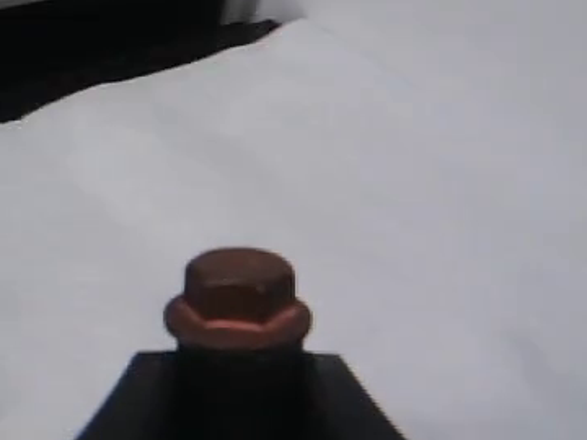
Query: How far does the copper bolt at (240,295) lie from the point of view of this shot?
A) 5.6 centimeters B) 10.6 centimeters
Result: B
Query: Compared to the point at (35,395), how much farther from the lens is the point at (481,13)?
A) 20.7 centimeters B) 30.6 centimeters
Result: B
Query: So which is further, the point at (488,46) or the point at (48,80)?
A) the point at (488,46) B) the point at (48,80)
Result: A
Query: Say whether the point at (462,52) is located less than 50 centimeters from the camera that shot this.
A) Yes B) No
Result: B
